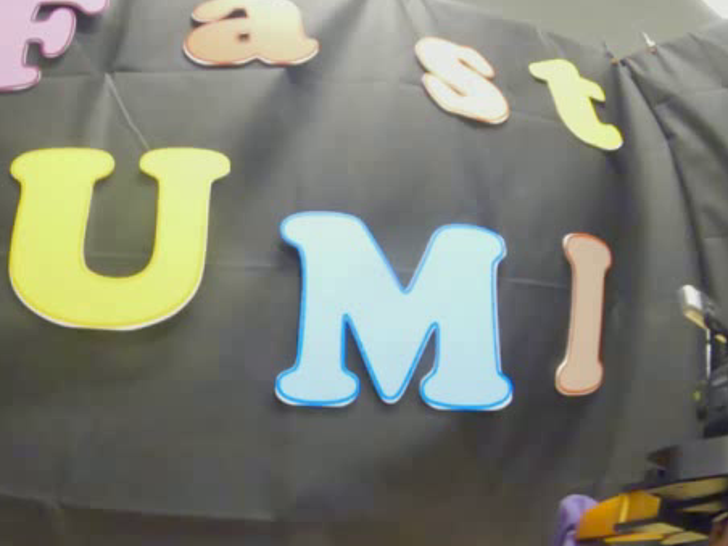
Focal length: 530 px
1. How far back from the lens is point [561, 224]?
0.969 m.
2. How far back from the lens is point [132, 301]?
0.687 m.
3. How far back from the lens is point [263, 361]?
0.715 m.
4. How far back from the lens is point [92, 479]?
0.584 m.
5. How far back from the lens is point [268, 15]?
0.994 m.
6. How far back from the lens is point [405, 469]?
0.747 m.
